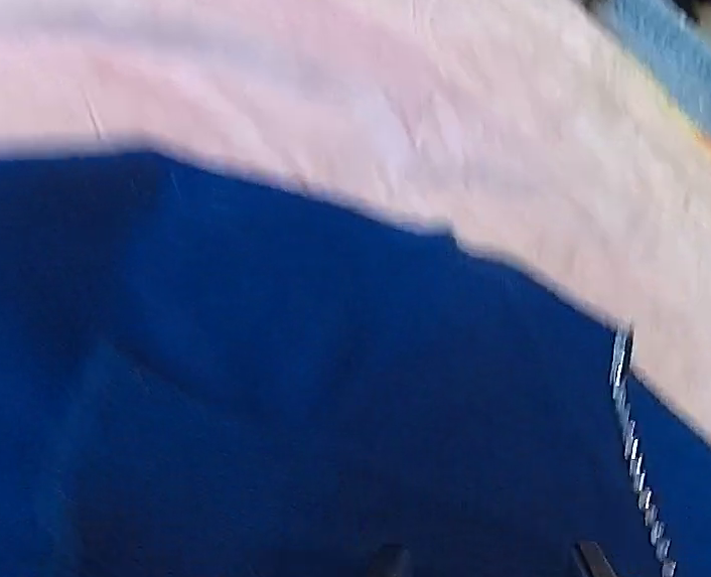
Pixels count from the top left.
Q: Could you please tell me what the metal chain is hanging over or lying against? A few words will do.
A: The dark blue material
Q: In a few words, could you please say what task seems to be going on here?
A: Possibly handling fabric or clothing
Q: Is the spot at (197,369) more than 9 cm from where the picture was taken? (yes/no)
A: yes
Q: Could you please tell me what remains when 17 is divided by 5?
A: When 17 is divided by 5, the remainder is 2.
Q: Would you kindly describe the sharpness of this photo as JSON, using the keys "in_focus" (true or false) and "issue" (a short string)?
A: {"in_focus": false, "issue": "blurry and lacking fine detail"}
